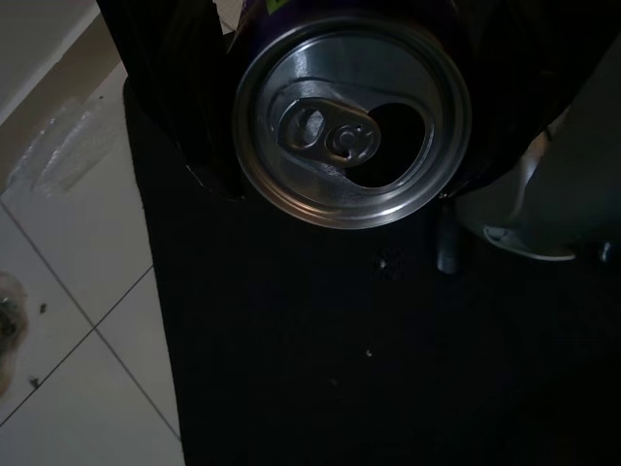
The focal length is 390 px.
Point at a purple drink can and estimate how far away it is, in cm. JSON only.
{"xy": [350, 116], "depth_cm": 8.0}
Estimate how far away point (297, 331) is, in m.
0.62
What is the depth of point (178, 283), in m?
0.67
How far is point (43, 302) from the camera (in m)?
0.70
